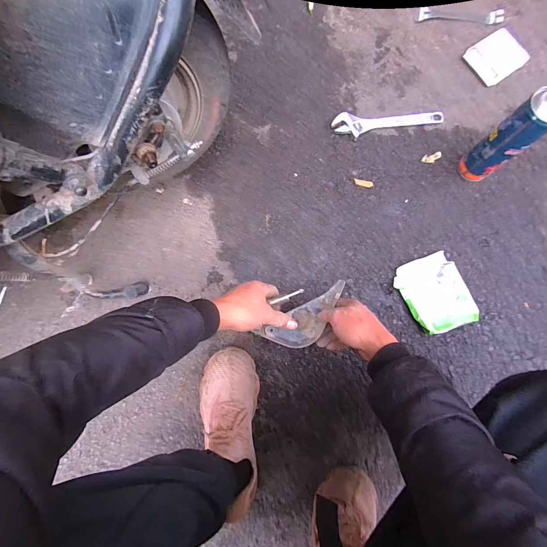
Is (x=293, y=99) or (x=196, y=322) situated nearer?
(x=196, y=322)

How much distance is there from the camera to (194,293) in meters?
0.64

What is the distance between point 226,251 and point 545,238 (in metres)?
0.67

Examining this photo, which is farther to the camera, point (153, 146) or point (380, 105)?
point (380, 105)

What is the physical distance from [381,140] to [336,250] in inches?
10.65

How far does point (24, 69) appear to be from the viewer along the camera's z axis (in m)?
0.27

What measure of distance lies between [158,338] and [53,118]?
26.5 centimetres

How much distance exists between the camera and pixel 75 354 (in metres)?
0.23

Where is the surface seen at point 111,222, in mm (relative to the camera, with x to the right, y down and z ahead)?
(-374, -119, 669)

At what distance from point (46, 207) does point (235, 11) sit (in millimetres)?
346

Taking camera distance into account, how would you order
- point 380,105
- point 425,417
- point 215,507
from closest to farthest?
point 425,417 → point 215,507 → point 380,105

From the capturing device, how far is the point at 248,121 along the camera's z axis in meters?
0.69

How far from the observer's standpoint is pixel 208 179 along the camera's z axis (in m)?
0.67

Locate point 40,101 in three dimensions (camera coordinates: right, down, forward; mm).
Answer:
(-239, -177, 297)

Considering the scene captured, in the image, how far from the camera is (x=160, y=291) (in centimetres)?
63.8

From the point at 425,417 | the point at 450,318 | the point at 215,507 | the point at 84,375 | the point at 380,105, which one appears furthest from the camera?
the point at 380,105

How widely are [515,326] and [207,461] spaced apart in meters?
0.64

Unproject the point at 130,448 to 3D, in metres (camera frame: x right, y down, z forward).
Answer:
(-0.293, 0.358, 0.592)

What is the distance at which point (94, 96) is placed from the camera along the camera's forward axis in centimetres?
31.3

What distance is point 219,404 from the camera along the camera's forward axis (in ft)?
1.71

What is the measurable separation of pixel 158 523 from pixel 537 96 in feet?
2.43

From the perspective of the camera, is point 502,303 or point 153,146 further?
point 502,303

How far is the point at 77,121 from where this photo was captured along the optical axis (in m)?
0.33
